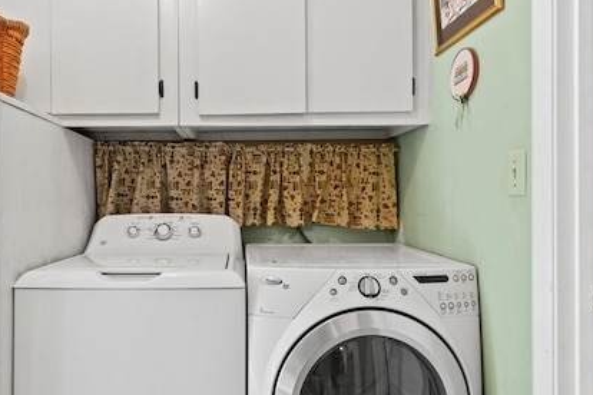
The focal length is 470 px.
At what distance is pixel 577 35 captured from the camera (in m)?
1.07

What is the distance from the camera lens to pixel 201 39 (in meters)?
1.67

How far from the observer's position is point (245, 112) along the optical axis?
170 centimetres

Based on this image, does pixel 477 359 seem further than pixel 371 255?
No

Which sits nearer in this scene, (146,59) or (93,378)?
(93,378)

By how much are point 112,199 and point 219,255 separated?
572 mm

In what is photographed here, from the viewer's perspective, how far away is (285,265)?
1.38 meters

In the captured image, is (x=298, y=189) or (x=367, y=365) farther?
(x=298, y=189)

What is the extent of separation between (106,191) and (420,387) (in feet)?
4.68

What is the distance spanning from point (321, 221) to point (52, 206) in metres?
1.10

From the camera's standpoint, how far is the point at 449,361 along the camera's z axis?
133 centimetres

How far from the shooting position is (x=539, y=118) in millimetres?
1120

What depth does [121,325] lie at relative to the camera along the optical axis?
4.13 ft

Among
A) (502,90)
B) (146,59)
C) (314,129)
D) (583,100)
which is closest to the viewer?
(583,100)

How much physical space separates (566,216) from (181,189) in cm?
143

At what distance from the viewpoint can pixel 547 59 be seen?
3.59 ft

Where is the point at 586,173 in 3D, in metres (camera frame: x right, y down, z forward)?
(0.61, -0.05, 1.08)

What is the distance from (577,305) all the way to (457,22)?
0.89 m

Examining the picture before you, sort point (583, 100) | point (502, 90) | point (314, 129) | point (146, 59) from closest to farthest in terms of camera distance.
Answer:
1. point (583, 100)
2. point (502, 90)
3. point (146, 59)
4. point (314, 129)

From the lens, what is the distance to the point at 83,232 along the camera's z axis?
1.83m

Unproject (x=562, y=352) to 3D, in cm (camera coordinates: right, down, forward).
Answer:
(57, 34, 109)

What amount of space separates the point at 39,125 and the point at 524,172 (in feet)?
4.52

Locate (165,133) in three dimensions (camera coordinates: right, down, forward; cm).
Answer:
(-56, -27, 197)
